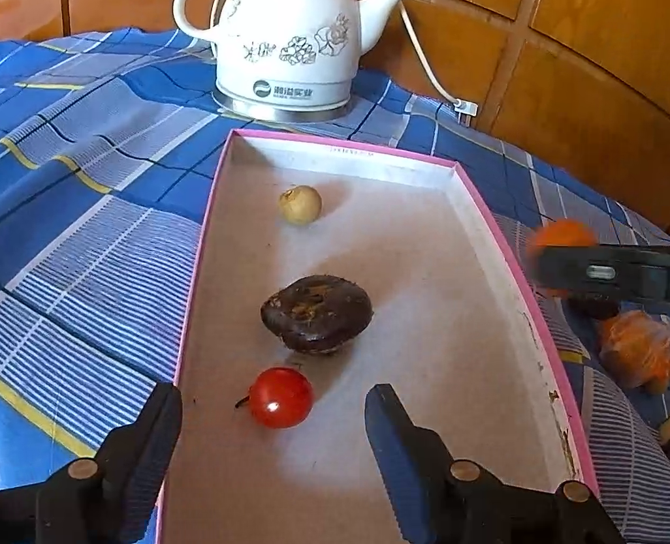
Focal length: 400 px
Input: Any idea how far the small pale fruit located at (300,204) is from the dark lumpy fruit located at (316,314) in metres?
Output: about 0.095 metres
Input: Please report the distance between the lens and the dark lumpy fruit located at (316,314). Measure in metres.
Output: about 0.173 metres
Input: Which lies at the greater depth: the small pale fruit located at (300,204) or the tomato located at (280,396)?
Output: the small pale fruit
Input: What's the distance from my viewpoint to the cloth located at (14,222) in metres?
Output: about 0.193 metres
